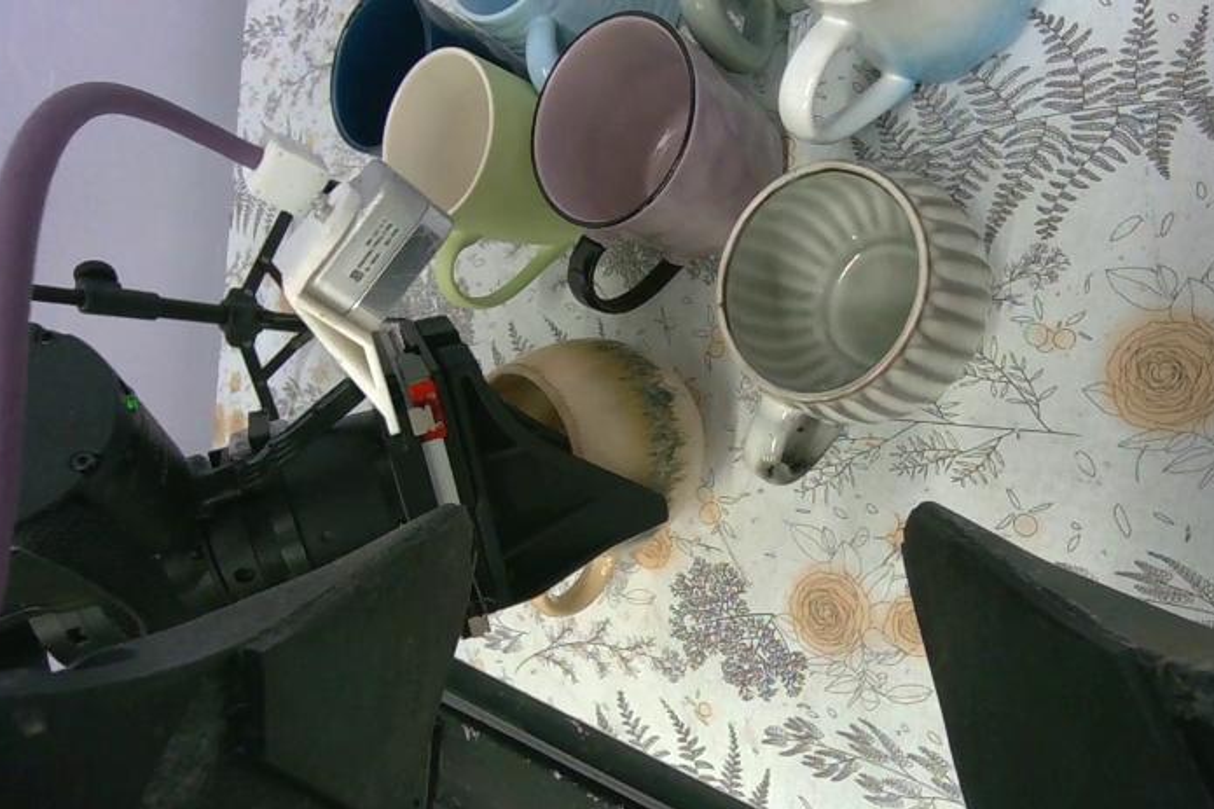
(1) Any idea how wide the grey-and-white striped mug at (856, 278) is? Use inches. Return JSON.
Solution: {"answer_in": 3.8}
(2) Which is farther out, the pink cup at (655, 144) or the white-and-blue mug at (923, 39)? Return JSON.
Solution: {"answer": "pink cup"}
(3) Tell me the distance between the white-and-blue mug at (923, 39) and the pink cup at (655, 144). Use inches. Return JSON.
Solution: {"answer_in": 6.3}
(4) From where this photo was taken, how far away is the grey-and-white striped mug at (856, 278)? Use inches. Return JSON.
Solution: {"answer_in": 13.4}
